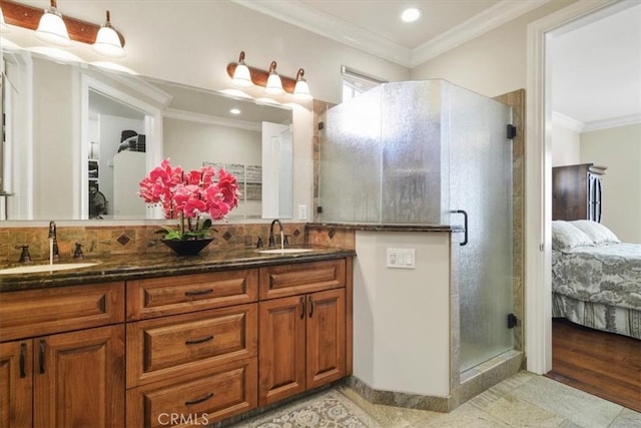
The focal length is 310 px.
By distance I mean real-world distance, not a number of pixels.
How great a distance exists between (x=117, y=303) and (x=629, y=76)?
5.71 m

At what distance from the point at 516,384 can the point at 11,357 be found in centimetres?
279

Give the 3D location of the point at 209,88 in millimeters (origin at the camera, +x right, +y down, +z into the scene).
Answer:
(-790, -894, 2219)

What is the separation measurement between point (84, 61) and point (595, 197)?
21.7 ft

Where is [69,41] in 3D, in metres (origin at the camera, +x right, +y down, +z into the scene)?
(-1.41, -0.97, 1.75)

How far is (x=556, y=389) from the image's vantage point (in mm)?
2094

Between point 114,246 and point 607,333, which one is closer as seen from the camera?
point 114,246

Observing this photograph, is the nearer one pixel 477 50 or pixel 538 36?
pixel 538 36

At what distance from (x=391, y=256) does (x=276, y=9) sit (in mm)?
2082

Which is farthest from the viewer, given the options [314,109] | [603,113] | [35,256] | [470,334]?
[603,113]

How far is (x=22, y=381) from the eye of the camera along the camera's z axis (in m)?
1.20

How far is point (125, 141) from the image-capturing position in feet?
6.35

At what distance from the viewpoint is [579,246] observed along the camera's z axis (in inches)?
137

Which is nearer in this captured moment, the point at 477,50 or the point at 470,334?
the point at 470,334

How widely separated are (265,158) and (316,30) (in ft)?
4.00

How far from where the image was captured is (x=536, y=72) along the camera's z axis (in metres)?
2.29

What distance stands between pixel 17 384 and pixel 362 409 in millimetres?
1655

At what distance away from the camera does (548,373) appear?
230 cm

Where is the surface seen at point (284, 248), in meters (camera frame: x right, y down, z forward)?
(-0.27, 0.26, 2.39)

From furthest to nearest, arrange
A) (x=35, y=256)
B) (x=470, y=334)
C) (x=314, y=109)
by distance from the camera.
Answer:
(x=314, y=109), (x=470, y=334), (x=35, y=256)

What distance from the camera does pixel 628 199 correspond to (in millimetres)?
5473

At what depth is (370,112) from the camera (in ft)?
7.41

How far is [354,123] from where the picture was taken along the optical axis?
7.86ft
